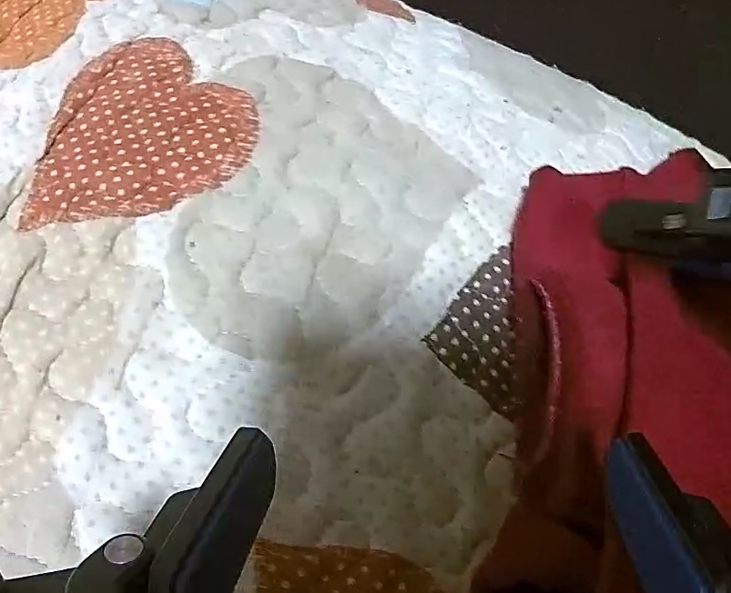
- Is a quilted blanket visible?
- Yes
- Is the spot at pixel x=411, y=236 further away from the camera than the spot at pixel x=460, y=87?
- No
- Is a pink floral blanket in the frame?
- No
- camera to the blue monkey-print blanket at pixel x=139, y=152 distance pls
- I can't answer that: there isn't a blue monkey-print blanket in the photo.
